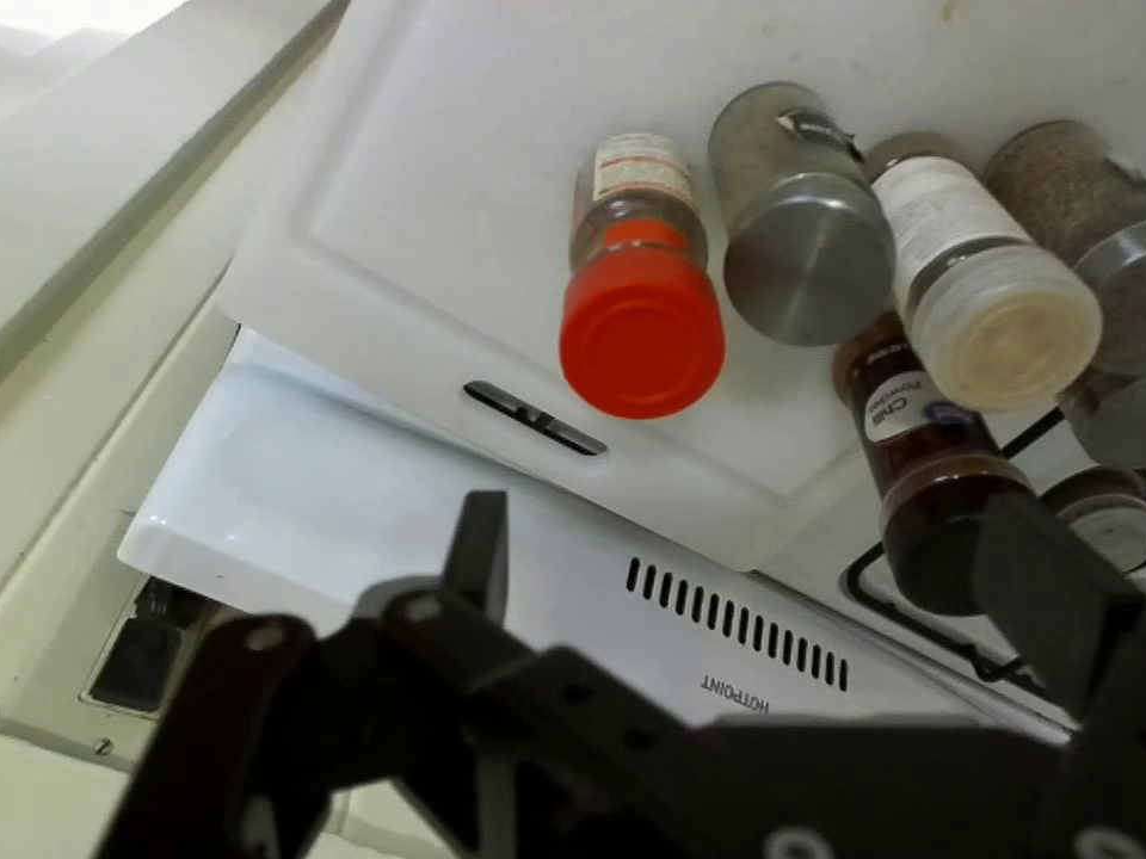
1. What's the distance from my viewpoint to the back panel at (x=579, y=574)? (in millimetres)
roughly 441 mm
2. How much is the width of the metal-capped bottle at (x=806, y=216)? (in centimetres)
roughly 3.9 cm
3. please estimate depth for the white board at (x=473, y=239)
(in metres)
roughly 0.333 m
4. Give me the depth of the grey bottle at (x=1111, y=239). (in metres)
roughly 0.243 m
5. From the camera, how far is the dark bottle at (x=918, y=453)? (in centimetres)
roughly 29.0 cm
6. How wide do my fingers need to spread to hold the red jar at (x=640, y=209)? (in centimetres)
roughly 3.7 cm
